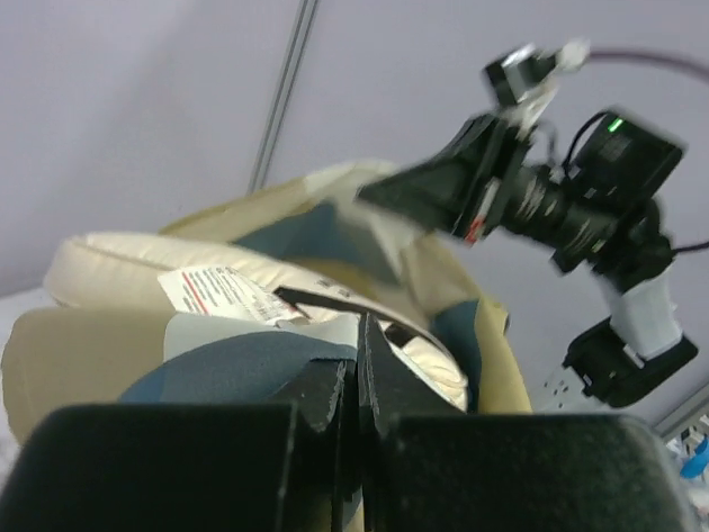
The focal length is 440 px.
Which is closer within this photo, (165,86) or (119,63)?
(119,63)

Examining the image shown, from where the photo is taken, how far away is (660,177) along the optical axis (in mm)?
323

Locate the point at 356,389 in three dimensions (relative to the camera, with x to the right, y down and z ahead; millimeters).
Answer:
(0, 26, 92)

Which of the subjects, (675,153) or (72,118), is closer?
(675,153)

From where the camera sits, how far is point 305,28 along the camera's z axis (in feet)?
3.08

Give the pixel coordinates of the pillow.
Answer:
[109, 261]

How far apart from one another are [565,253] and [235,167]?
2.797ft

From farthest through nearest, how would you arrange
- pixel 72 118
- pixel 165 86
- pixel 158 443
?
pixel 165 86, pixel 72 118, pixel 158 443

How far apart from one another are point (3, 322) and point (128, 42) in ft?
1.61

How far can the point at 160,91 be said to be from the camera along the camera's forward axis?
0.78 meters

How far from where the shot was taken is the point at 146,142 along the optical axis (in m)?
0.81

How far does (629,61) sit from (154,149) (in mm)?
825

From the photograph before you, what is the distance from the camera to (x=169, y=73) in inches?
30.28

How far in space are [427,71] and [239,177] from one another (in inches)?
19.99

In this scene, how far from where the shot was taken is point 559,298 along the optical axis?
824 mm

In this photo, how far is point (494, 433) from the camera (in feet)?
0.11

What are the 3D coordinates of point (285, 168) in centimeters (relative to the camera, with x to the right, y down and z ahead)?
(-17.0, -24.1, 108.8)

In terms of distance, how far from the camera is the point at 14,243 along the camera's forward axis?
0.72 m
